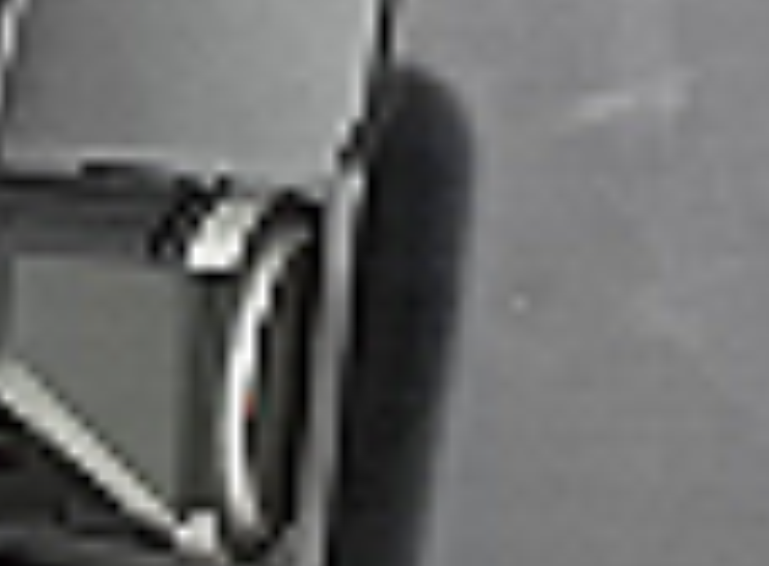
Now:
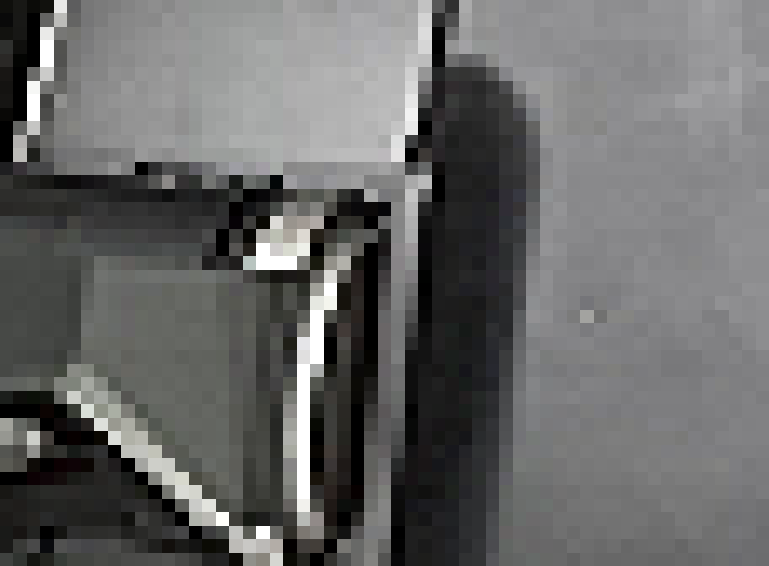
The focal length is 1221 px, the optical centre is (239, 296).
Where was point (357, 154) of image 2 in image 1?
[296, 157]
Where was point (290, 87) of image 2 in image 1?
[238, 86]
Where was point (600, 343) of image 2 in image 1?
[532, 337]
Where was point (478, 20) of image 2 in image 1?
[418, 19]
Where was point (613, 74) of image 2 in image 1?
[546, 73]
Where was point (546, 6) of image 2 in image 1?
[482, 7]
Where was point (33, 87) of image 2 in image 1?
out of view
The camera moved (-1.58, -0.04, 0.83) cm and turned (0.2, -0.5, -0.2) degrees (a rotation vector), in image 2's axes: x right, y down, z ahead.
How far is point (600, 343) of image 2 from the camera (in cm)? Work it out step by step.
Match in image 1: (532, 337)
Lens distortion: small
With the camera's turn undone = (532, 337) rotated by (-0.2, 0.5, 0.2) degrees = (543, 342)
Disparity in x = 543 − 600 = -57 px
Pixels from centre = 543 − 239 = 304 px
Depth = (focal length × move right − pixels from centre × move ahead) / disparity = (1221 × (-1.58) − 304 × 0.83) / (-57) = (-1929.18 − 252.32) / (-57) = -2181.5 / (-57) = 38.3 cm
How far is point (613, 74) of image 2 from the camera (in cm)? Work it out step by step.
Match in image 1: (546, 73)
Lens distortion: small
With the camera's turn undone = (546, 73) rotated by (-0.2, 0.5, 0.2) degrees = (558, 78)
Disparity in x = 558 − 613 = -55 px
Pixels from centre = 558 − 239 = 319 px
Depth = (focal length × move right − pixels from centre × move ahead) / disparity = (1221 × (-1.58) − 319 × 0.83) / (-55) = (-1929.18 − 264.77) / (-55) = -2193.95 / (-55) = 39.9 cm
